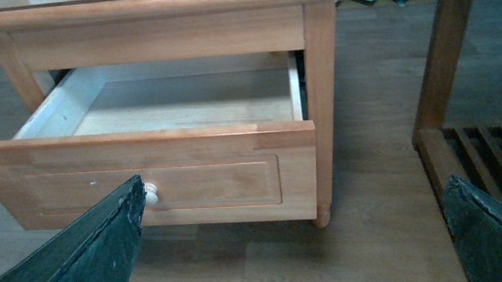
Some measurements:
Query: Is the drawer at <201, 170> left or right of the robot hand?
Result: left
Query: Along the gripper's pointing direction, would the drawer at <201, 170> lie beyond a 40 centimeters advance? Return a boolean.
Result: false
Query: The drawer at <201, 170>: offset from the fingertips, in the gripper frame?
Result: left by 6.8 centimeters, down by 18.7 centimeters, forward by 22.2 centimeters
